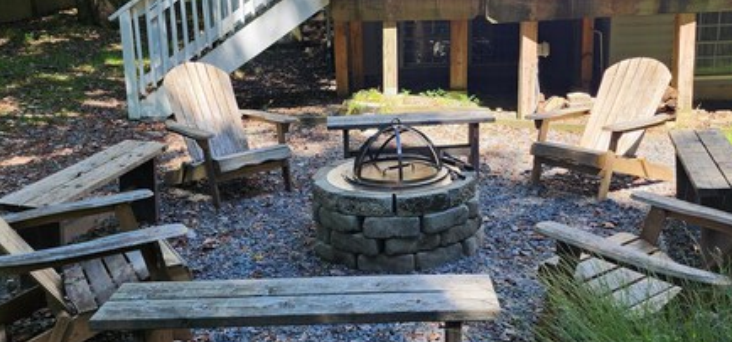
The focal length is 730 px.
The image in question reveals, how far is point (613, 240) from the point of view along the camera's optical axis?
3.84m

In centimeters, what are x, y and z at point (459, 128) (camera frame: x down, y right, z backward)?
(-46, 102, -790)

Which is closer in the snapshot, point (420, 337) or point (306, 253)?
point (420, 337)

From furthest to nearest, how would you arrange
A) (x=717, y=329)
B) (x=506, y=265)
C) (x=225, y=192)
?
(x=225, y=192) → (x=506, y=265) → (x=717, y=329)

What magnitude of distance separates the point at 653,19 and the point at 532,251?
20.0 ft

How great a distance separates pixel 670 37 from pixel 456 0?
329 cm

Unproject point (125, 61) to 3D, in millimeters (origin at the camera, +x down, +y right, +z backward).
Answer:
(-1166, -2545, -7905)

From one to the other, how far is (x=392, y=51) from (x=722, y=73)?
4.68m

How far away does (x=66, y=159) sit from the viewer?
6639mm

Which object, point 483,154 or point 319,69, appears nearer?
point 483,154

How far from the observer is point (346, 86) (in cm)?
963

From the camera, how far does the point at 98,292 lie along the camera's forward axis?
3313 millimetres

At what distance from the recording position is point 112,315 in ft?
8.49

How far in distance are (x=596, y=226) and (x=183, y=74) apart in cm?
337

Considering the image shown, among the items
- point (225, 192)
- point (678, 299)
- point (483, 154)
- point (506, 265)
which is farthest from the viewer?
point (483, 154)

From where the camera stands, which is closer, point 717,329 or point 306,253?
point 717,329

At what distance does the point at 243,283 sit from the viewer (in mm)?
2910

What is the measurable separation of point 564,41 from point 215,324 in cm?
882

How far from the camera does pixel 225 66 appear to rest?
8171mm

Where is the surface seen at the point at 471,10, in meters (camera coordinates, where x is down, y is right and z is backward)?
(-1.80, 1.18, -8.15)

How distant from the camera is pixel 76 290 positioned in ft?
10.9

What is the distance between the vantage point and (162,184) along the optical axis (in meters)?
5.99

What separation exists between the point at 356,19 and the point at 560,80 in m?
3.78
